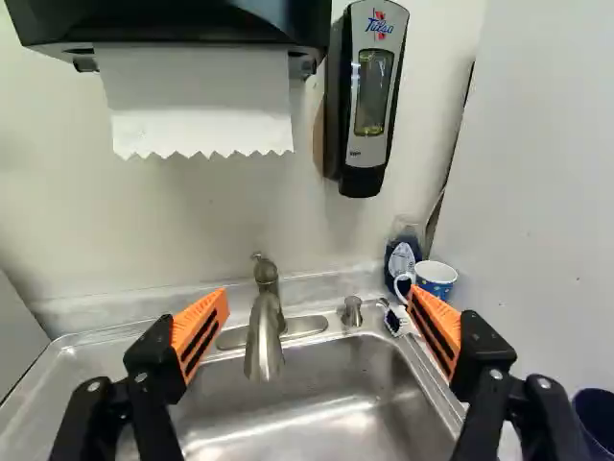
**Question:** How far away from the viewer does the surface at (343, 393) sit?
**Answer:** 573 mm

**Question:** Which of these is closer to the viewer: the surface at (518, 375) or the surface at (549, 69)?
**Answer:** The surface at (549, 69)

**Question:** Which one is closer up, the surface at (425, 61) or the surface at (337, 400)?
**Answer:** The surface at (425, 61)

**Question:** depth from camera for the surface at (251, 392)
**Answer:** 519 mm

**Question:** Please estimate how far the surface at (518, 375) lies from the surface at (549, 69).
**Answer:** 480 mm

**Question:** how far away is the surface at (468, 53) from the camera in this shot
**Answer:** 448 mm

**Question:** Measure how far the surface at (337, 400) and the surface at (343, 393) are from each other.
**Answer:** 24 mm

